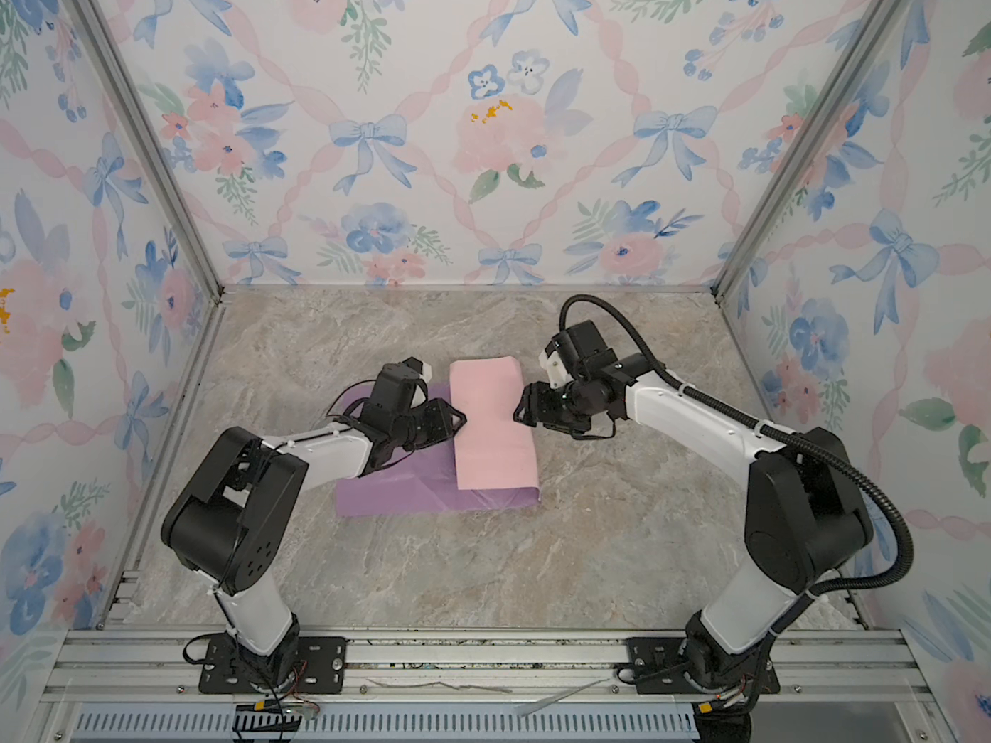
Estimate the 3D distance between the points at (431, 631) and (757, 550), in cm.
49.2
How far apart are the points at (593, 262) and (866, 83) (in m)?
0.56
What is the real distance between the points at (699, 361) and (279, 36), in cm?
100.8
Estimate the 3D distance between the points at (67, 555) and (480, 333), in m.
0.82
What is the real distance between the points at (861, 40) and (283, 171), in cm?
101.0
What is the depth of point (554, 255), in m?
1.23
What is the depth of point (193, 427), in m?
1.02
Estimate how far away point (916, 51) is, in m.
0.78
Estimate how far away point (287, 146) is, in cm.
101.3
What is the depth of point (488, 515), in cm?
90.4
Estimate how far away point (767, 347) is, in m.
1.12
